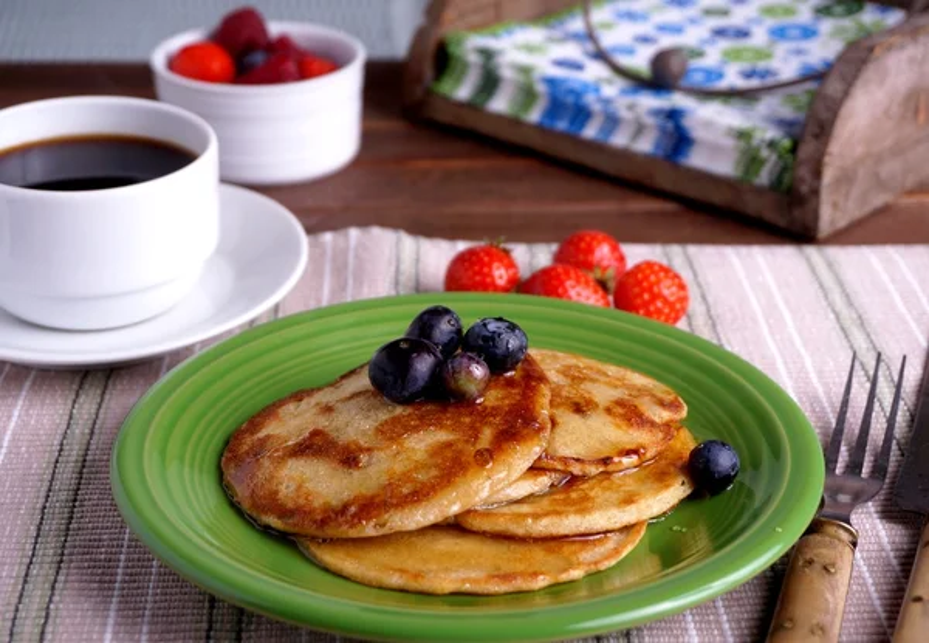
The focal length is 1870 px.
Q1. What is the depth value of the blueberry seen at <404, 369>? Give it in mm.
A1. Maybe 541 millimeters.

Q2. Are the camera and the ripe red strawberry seen at <565, 285> separated by more than 1400 millimeters?
A2. no

Q3. Does the camera see the stack of pancake seen at <468, 476> at a greater distance than the spot at pixel <542, 126>?
A3. no

Q4. Checking: how far is the spot at pixel <640, 123> from my camera right now? Give it in mm.
A4. The depth is 840 millimeters.

Q5. What's the straight distance from the blueberry seen at <404, 369> over to the white ceramic bowl rim seen at <268, 89>? Give it in mm.
A5. They're about 312 millimeters apart.

Q6. For this image, determine the depth of the white bowl seen at <276, 110>. Give it in mm.
A6. Estimated at 831 millimeters.

